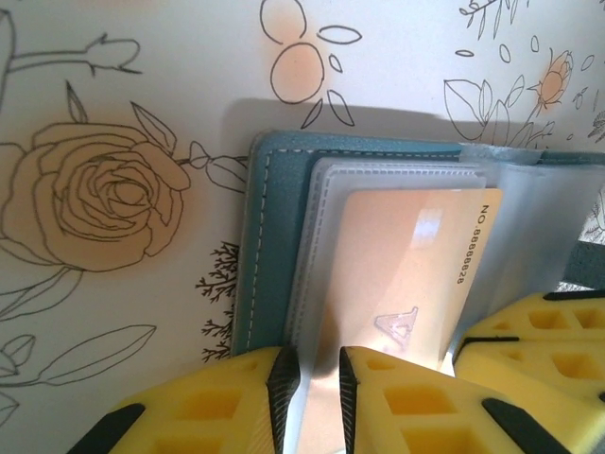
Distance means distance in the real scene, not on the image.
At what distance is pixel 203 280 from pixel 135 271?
0.014 metres

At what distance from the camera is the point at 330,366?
0.320 ft

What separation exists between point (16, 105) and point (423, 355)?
12.1 centimetres

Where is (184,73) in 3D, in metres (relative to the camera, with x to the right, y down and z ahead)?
(-0.020, -0.026, 0.062)

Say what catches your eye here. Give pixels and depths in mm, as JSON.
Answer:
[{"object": "orange-tan credit card", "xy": [406, 256], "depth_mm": 97}]

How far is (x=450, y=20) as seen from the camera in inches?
3.56

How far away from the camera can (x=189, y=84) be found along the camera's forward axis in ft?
0.206

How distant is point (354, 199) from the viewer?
8.0cm

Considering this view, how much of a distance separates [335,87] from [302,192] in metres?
0.024

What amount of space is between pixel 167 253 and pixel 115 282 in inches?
0.41

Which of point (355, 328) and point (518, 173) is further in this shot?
point (518, 173)

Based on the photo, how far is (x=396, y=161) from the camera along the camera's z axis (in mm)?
87

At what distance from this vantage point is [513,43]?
4.21 inches

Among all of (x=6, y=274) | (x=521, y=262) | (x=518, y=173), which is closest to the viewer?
(x=6, y=274)

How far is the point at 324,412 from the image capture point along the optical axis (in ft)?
0.339

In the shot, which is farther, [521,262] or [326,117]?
[521,262]

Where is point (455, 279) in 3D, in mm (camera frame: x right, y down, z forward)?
(47, 16, 114)

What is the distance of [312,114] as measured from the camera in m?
0.078
